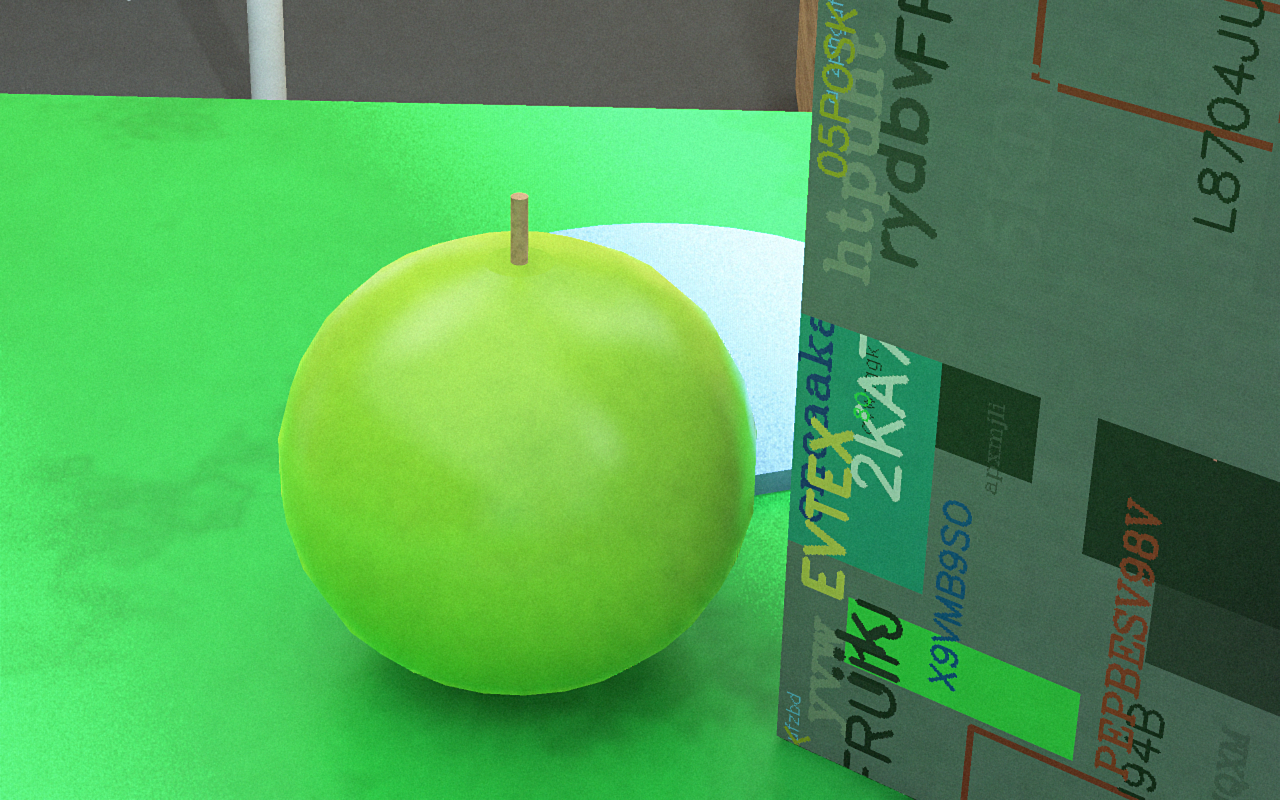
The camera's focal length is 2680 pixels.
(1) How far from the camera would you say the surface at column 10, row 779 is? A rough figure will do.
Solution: 38 centimeters
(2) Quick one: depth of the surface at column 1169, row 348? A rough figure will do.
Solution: 32 centimeters
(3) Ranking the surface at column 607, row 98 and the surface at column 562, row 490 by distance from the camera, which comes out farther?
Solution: the surface at column 607, row 98
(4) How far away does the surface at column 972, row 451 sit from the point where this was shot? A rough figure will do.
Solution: 35 centimeters
